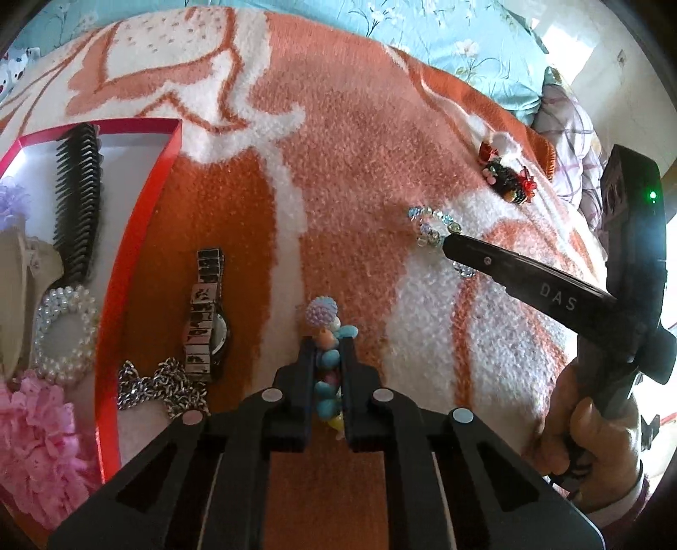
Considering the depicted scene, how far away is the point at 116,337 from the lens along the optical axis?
98mm

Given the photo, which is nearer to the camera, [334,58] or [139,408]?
[139,408]

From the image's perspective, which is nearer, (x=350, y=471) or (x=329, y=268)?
(x=350, y=471)

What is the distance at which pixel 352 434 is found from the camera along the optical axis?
0.065 meters

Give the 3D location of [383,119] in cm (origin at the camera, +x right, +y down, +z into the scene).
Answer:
(6.4, -17.6, 24.7)

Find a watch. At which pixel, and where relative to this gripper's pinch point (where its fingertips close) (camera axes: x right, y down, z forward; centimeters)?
(207,313), offset (-6.4, -1.5, 0.1)

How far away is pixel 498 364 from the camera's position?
0.454 feet

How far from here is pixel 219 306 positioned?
0.139 metres

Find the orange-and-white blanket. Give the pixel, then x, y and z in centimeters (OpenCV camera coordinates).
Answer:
(360, 127), at (3.6, -15.4, 23.7)

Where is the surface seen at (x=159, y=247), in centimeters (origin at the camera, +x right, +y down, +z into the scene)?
(-10.5, -1.9, 14.1)

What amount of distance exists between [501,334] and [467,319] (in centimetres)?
3.5

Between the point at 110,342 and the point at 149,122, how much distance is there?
162 mm

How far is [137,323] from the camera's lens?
0.389ft

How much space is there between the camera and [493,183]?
0.811 ft

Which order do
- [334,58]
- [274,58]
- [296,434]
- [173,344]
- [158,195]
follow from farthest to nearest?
[334,58] > [274,58] > [158,195] > [173,344] > [296,434]

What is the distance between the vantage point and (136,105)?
16.8cm

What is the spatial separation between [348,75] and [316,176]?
0.207 meters

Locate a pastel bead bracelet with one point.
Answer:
[328, 339]

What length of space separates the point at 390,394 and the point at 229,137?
23.5cm

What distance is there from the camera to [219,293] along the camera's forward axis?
5.58 inches

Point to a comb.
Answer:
(81, 203)
